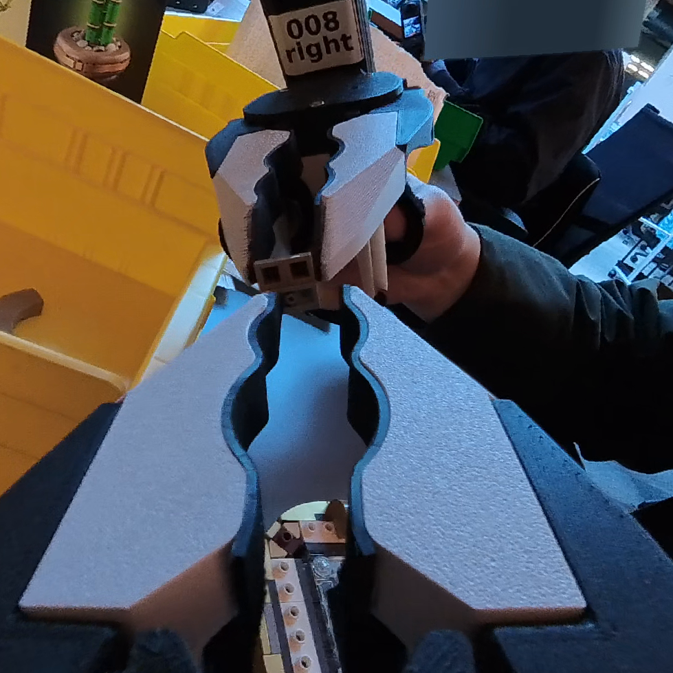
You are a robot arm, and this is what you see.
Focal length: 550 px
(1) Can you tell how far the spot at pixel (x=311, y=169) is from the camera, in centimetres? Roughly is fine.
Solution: 24
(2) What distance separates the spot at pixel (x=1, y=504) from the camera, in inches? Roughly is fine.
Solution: 3
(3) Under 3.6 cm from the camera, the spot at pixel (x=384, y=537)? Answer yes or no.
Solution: no
